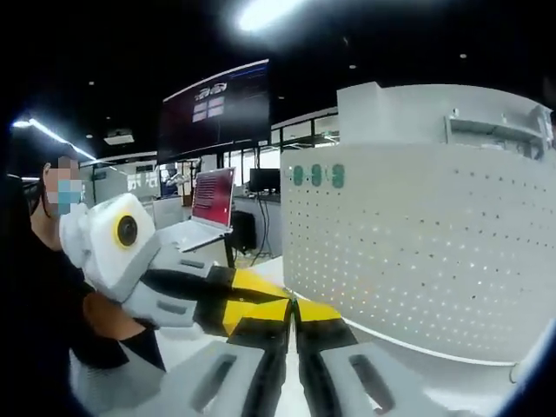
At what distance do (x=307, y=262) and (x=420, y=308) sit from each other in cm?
26.9

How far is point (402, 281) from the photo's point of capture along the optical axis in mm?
251

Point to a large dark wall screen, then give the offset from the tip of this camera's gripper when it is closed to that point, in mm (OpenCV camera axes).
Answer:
[213, 109], offset (-302, -457, 456)

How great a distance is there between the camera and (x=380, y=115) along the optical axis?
7.064 feet

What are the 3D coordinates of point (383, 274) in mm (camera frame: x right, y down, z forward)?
(166, 107, 278)

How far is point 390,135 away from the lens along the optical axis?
7.321 ft

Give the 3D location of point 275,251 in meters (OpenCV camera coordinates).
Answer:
(-0.179, 0.549, 2.564)

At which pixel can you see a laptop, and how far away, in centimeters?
(212, 198), 75.1 centimeters

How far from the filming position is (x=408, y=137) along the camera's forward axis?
2.037 metres

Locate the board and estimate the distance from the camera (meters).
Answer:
[417,242], 0.229 meters

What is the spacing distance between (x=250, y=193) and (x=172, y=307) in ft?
9.866

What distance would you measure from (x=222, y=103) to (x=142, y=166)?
568.2 cm

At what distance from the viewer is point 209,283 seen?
12.7cm

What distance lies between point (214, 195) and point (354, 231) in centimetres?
62.6

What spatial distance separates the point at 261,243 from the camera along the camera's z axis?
271.6 cm

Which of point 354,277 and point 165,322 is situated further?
point 354,277

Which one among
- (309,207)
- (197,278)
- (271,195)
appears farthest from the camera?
(271,195)

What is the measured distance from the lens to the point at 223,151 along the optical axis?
2.046 feet

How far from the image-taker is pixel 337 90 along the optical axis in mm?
2547

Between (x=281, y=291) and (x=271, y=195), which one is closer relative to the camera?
(x=281, y=291)
